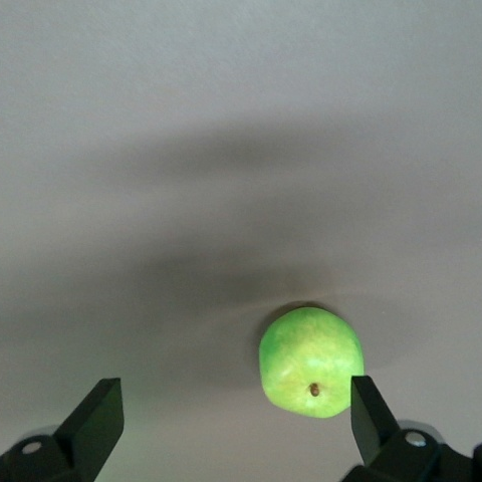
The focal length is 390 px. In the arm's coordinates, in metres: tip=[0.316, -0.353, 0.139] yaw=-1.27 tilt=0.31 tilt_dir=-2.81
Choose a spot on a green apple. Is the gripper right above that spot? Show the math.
Green apple: pixel (310, 350)
Where the gripper would land: (244, 241)
Error right in the image ≈ 0.047 m
Error up in the image ≈ -0.058 m
Image right, in the arm's axes = (cos(yaw), sin(yaw)) = (cos(-1.27), sin(-1.27)) = (0.296, -0.955)
Image up, in the arm's axes = (-sin(yaw), cos(yaw)) = (0.955, 0.296)
Move = error right * image right + error up * image up = 0.047 * (0.296, -0.955) + (-0.058) * (0.955, 0.296) = (-0.041, -0.062) m
New position = tip + move = (0.316, -0.353) + (-0.041, -0.062) = (0.275, -0.415) m
Distance to move = sqrt((-0.041)^2 + (-0.062)^2) = 0.074 m
Lined up (within 0.02 m)? 0.074 >= 0.02, so no
